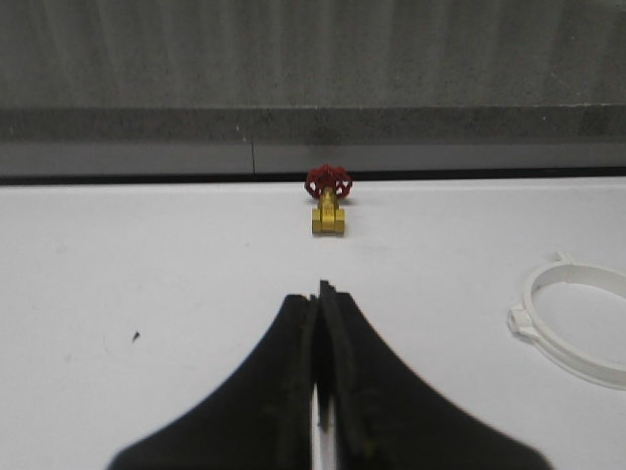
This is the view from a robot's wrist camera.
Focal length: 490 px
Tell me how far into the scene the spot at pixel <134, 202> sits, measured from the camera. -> 0.568 metres
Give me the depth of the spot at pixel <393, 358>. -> 0.090 metres
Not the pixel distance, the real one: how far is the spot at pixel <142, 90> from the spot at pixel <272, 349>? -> 0.550 metres
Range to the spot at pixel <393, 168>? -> 0.595 metres
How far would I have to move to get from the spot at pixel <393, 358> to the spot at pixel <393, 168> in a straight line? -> 0.522 metres
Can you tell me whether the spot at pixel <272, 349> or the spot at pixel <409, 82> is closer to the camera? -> The spot at pixel <272, 349>
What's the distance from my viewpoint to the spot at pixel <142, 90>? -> 0.573 metres
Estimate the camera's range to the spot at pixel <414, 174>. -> 0.601 metres
